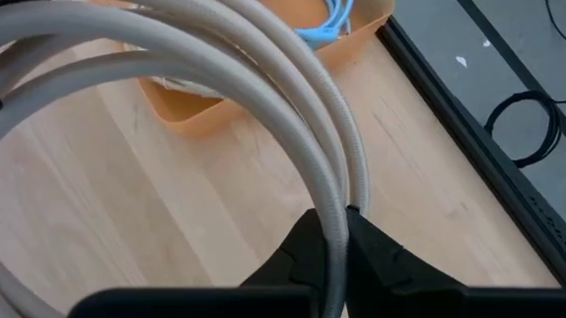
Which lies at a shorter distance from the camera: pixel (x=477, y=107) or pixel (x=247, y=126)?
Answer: Pixel (x=247, y=126).
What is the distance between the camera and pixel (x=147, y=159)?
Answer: About 12.4in.
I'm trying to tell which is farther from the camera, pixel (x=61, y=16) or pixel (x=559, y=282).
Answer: Pixel (x=559, y=282).
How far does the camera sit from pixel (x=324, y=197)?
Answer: About 3.1in.
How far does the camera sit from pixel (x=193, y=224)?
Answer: About 12.0in.
